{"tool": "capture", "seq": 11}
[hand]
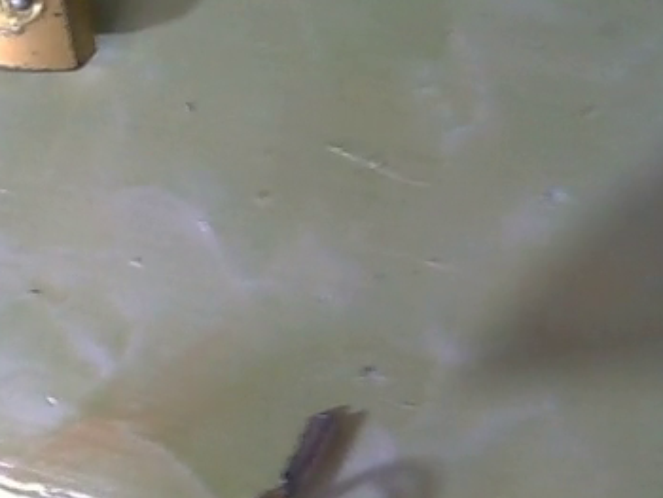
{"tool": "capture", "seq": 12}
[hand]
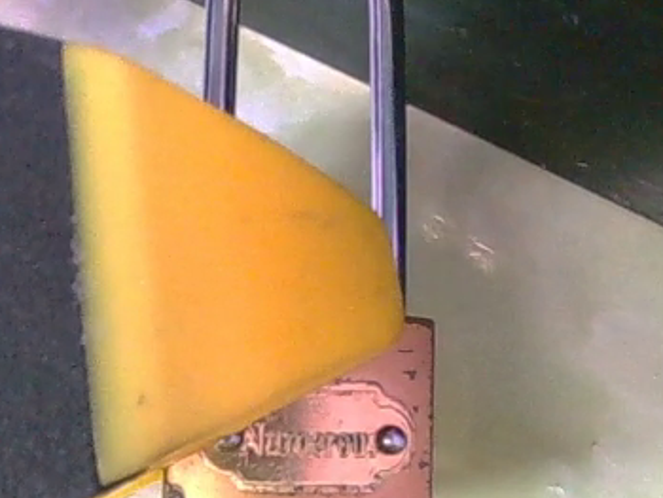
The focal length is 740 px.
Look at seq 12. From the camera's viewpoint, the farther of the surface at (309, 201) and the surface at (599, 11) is the surface at (599, 11).
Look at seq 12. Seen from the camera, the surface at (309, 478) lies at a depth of 76 millimeters.
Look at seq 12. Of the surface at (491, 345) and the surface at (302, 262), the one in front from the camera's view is the surface at (302, 262).
